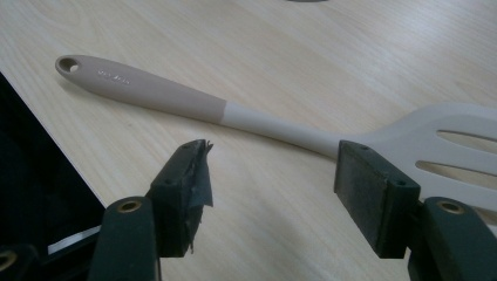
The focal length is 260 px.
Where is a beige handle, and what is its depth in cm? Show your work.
Pixel: (108, 79)
Edges: (57, 63), (223, 113)
Size in pixels = √((223 − 57)² + (113 − 63)²) = 173 px
Real size ≈ 11.4 cm
Depth = focal length × real size ÷ size in pixels = 260 × 11.4 ÷ 173 = 17.1 cm
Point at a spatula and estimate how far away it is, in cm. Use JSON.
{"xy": [408, 142], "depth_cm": 15.7}
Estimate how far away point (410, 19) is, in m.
0.256
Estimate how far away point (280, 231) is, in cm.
13.7
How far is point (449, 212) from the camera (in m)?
0.062
